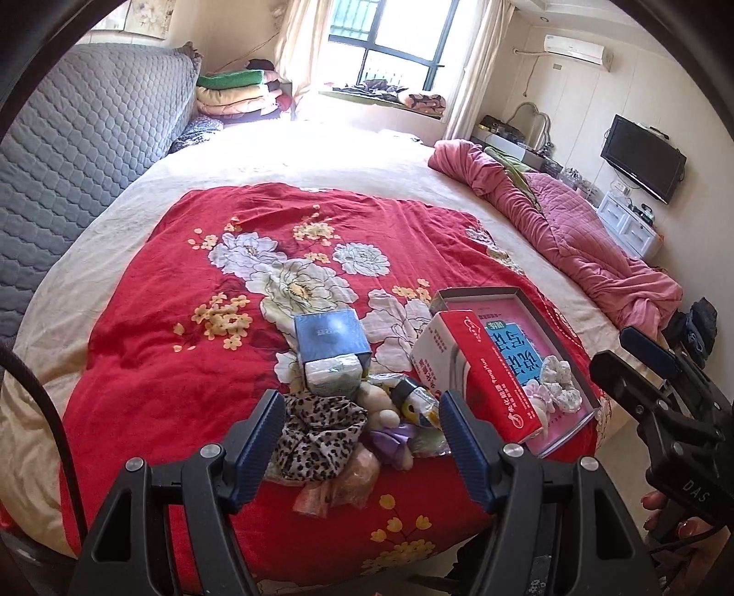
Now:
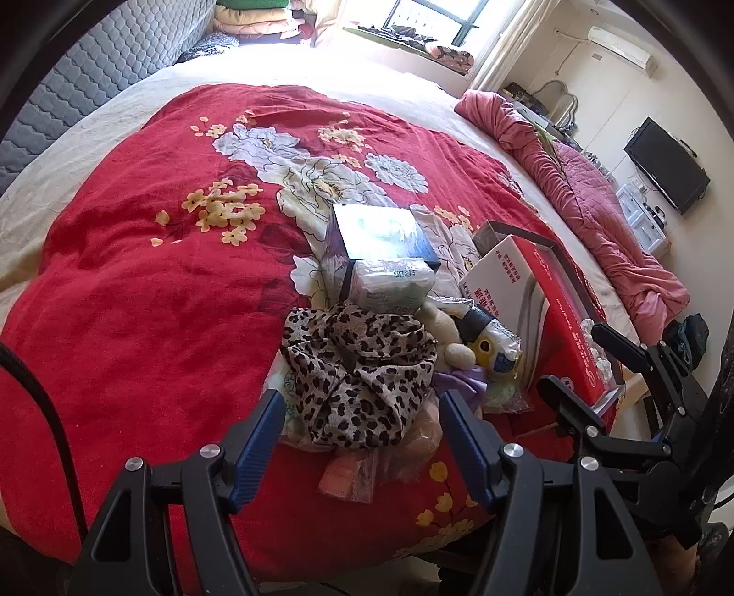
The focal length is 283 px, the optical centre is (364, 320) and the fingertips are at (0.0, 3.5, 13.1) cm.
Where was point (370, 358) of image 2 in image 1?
[316, 427]
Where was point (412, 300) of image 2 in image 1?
[349, 384]
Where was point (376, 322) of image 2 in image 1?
[319, 404]
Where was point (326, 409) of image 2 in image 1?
[290, 458]
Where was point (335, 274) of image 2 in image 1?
[300, 368]
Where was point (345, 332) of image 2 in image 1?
[301, 411]
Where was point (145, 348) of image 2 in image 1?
[179, 424]
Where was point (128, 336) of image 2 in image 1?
[167, 417]
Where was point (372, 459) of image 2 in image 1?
[321, 489]
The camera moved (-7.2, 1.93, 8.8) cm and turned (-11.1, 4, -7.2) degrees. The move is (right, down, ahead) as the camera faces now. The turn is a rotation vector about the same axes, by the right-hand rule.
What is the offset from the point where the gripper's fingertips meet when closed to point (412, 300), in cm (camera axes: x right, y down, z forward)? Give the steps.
Same point in image 1: (349, 384)
Lens distortion: small
Without the rotation = (349, 384) rotated by (11.1, -4, 7.2) degrees = (325, 325)
Parallax in x = 325 − 412 = -87 px
Pixels from centre = 325 − 364 = -39 px
Depth = (focal length × move right − pixels from centre × move ahead) ÷ parallax = (283 × (-7.2) − (-39) × 8.8) ÷ (-87) = (-2037.6 − (-343.2)) ÷ (-87) = -1694.4 ÷ (-87) = 19.5 cm
Right of the camera = (x − centre x) × depth ÷ focal length = (412 − 364) × 19.5 ÷ 283 = 3.3 cm
Down from the camera = (y − centre y) × depth ÷ focal length = (300 − 320) × 19.5 ÷ 283 = -1.4 cm
From the fingertips = (right, down, depth) − fingertips = (3.3, -1.4, 19.5) − (0.0, 3.5, 13.1) = (3.3, -4.9, 6.4) cm
Would the fingertips close on that exact spot? no
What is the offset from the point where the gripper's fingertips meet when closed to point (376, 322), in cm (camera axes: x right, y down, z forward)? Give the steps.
Same point in image 1: (319, 404)
Lens distortion: small
Without the rotation = (319, 404) rotated by (11.1, -4, 7.2) degrees = (294, 340)
Parallax in x = 294 − 376 = -82 px
Pixels from centre = 294 − 364 = -70 px
Depth = (focal length × move right − pixels from centre × move ahead) ÷ parallax = (283 × (-7.2) − (-70) × 8.8) ÷ (-82) = (-2037.6 − (-616)) ÷ (-82) = -1421.6 ÷ (-82) = 17.3 cm
Right of the camera = (x − centre x) × depth ÷ focal length = (376 − 364) × 17.3 ÷ 283 = 0.7 cm
Down from the camera = (y − centre y) × depth ÷ focal length = (322 − 320) × 17.3 ÷ 283 = 0.1 cm
From the fingertips = (right, down, depth) − fingertips = (0.7, 0.1, 17.3) − (0.0, 3.5, 13.1) = (0.7, -3.4, 4.2) cm
Would the fingertips close on that exact spot? no
